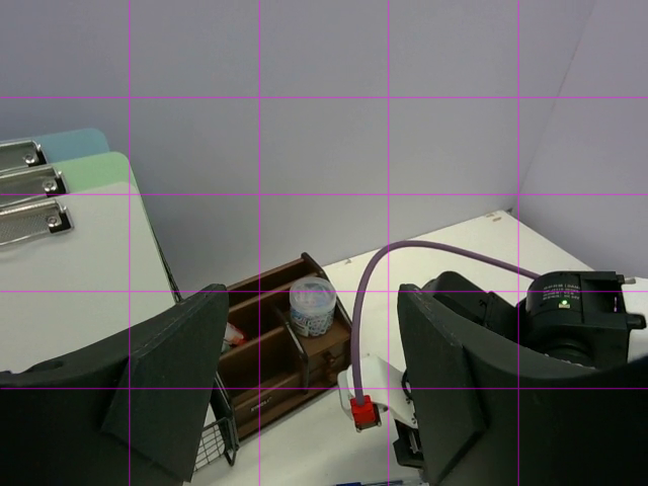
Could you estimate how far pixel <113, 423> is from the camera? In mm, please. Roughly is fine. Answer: 72
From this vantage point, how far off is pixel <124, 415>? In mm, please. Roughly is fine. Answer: 76
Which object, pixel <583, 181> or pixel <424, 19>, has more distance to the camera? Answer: pixel <583, 181>
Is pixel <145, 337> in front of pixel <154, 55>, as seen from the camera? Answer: Yep
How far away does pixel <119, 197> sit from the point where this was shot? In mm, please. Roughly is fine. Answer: 362
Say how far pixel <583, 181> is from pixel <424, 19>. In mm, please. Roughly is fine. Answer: 509
